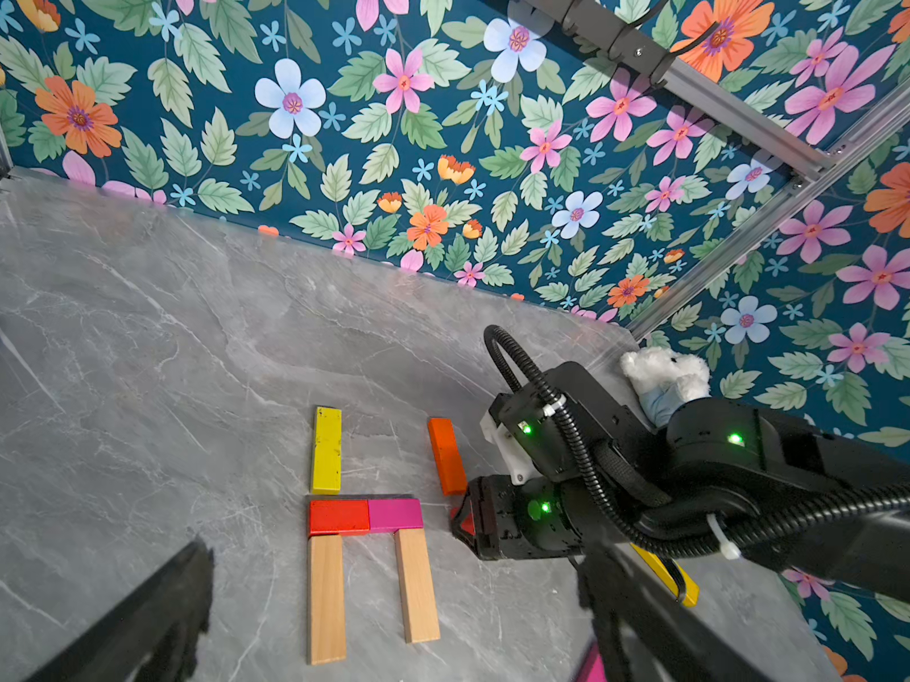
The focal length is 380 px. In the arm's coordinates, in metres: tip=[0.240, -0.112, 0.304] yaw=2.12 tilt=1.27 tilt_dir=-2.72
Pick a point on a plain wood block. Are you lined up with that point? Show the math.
Plain wood block: at (414, 569)
Spot straight below the gripper: (255, 680)
Gap right in the image ≈ 0.127 m
Gap up in the image ≈ 0.084 m
Image right, in the arm's axes = (cos(yaw), sin(yaw)) = (cos(2.12), sin(2.12)) = (-0.522, 0.853)
Image up, in the arm's axes = (-sin(yaw), cos(yaw)) = (-0.853, -0.522)
Move = gap right × image right + gap up × image up = 0.127 × (-0.522, 0.853) + 0.084 × (-0.853, -0.522) = (-0.138, 0.064) m
Target = tip + move = (0.240, -0.112) + (-0.138, 0.064) = (0.102, -0.048) m
Distance to move = √((-0.138)² + 0.064²) = 0.152 m
Lined up (within 0.02 m)? 0.152 ≥ 0.02, so no
